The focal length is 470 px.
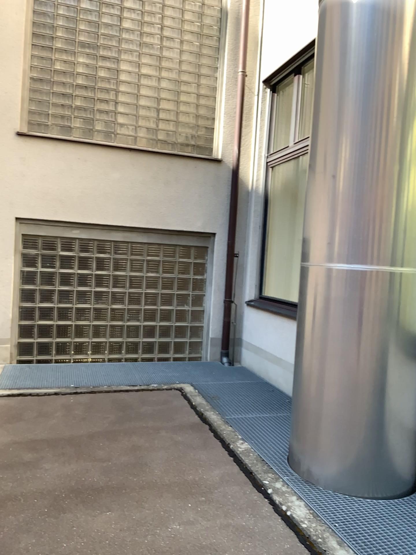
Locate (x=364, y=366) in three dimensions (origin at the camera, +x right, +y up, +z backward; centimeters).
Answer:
(89, -52, -267)

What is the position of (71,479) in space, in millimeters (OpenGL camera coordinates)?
(-823, -1217, -2789)

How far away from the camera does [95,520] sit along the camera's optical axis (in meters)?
2.38

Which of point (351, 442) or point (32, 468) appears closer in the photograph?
point (351, 442)

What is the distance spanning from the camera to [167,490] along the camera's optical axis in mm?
2707

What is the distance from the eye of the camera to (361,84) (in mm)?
2660

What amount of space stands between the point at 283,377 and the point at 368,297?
2.47m

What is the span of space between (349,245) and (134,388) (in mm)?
2767

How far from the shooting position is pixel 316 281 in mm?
2814

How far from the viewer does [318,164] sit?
285 centimetres

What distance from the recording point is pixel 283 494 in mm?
2648

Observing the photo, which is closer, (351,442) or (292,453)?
(351,442)

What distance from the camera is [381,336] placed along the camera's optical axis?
2.65m

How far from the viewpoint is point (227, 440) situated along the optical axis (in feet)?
11.2

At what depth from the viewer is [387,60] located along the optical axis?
2590 millimetres

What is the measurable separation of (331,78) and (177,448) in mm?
2619

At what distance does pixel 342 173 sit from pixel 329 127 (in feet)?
0.95

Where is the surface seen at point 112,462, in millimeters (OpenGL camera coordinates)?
(-628, -1212, -3035)

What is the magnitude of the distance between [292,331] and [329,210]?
2402 mm

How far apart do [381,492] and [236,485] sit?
0.84 metres
